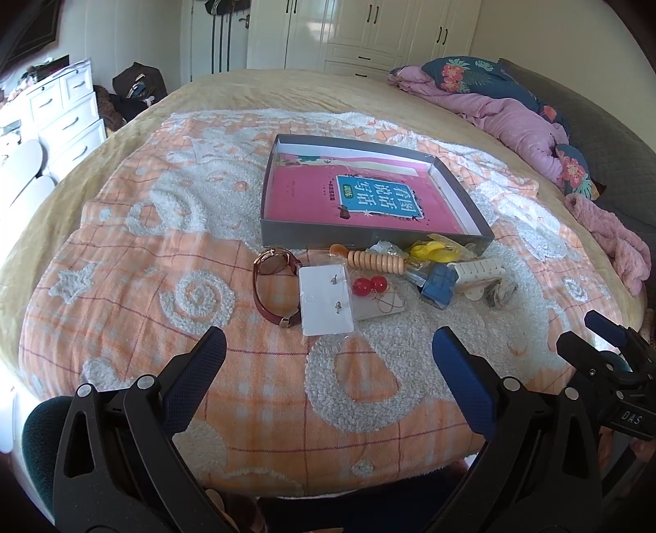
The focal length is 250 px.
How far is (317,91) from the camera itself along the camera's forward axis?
32.67 inches

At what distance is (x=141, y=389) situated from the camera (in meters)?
0.056

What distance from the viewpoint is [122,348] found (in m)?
0.156

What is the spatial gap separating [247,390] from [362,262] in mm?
159

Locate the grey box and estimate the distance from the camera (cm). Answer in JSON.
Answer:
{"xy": [369, 240], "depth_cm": 27.2}

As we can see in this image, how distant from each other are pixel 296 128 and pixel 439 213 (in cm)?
35.3

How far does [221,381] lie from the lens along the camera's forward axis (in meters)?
0.167

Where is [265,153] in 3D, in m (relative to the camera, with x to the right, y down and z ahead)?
(-0.108, -0.189, 0.405)

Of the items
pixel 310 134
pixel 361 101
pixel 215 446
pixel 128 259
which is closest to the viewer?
pixel 215 446

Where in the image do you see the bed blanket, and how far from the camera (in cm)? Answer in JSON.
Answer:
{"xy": [144, 263], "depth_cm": 22.3}

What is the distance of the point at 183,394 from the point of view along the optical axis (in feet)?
0.215

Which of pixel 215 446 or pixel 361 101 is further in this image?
pixel 361 101

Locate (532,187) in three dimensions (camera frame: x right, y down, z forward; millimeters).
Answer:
(559, -203, 499)

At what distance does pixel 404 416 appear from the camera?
0.556 feet

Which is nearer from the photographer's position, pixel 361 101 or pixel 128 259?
pixel 128 259

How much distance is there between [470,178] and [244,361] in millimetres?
530

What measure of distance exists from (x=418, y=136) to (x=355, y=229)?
0.413 m

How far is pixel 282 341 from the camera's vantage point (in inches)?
7.74

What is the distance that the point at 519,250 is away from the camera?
32.8cm
